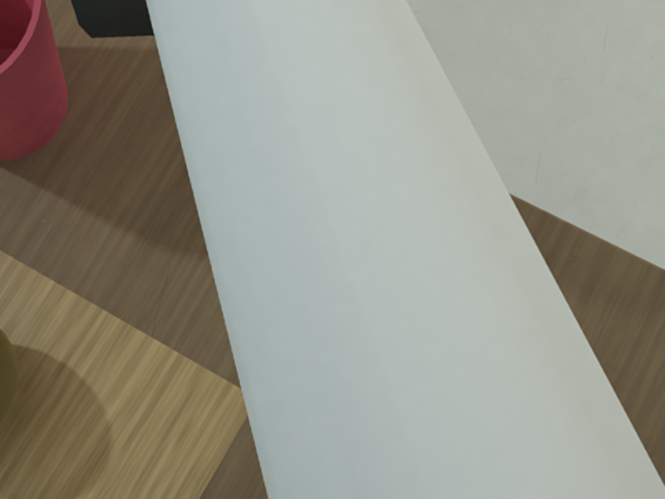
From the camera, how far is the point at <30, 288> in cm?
59.0 cm

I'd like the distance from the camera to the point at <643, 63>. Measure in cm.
151.2 cm

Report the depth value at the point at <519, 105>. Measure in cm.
149.8 cm

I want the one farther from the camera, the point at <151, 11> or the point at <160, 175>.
the point at <160, 175>

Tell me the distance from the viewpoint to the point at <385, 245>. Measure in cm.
25.5 cm

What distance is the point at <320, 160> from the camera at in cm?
27.7 cm

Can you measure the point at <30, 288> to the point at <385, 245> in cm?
37.3 cm

